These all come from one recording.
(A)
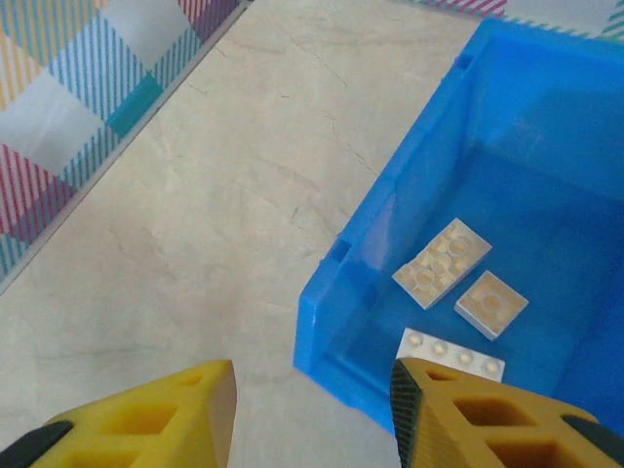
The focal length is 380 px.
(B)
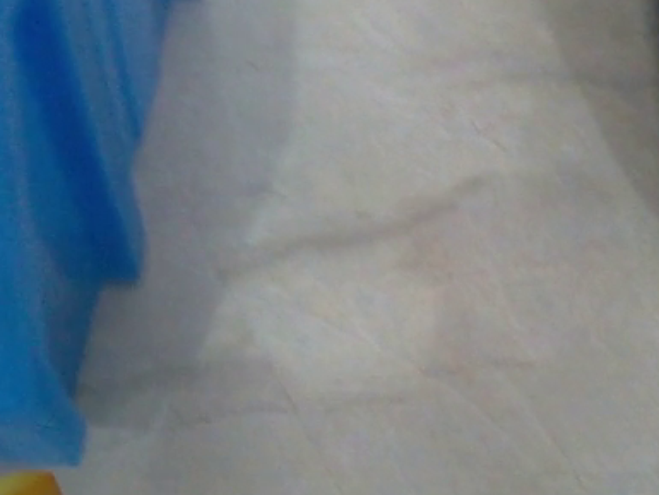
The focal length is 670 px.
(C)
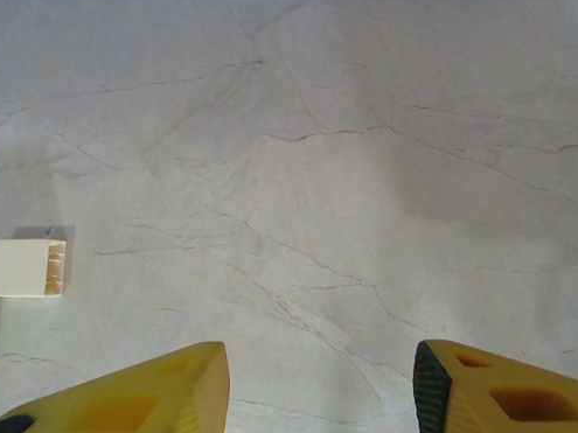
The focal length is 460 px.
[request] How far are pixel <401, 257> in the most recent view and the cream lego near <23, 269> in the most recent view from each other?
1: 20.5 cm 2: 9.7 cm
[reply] 1: 20.5 cm
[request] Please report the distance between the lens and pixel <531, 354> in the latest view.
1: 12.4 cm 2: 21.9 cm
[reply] 2: 21.9 cm
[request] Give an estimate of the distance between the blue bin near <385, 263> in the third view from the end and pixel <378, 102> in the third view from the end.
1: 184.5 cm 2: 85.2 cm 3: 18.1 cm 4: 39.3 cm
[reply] 3: 18.1 cm
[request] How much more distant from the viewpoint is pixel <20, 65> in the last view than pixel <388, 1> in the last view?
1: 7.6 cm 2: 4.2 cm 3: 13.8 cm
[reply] 2: 4.2 cm
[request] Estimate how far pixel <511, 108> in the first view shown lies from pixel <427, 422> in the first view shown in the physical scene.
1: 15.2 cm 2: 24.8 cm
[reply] 2: 24.8 cm
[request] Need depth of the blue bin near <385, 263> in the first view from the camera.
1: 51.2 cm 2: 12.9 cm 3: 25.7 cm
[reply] 3: 25.7 cm
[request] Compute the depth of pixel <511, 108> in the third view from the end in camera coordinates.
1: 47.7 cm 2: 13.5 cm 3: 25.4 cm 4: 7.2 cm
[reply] 3: 25.4 cm
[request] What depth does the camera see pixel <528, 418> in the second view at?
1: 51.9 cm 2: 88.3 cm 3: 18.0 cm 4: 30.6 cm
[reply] 3: 18.0 cm
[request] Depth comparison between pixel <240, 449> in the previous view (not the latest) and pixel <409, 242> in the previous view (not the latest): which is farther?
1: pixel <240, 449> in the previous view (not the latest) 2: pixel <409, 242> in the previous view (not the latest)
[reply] 2: pixel <409, 242> in the previous view (not the latest)
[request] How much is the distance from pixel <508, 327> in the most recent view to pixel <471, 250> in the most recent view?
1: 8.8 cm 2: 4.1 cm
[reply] 2: 4.1 cm
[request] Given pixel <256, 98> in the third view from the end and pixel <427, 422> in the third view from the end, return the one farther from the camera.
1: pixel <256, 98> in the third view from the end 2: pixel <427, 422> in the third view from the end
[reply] 1: pixel <256, 98> in the third view from the end
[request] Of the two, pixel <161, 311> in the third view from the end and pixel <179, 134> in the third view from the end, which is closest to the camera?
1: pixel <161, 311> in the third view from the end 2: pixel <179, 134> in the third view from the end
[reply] 1: pixel <161, 311> in the third view from the end
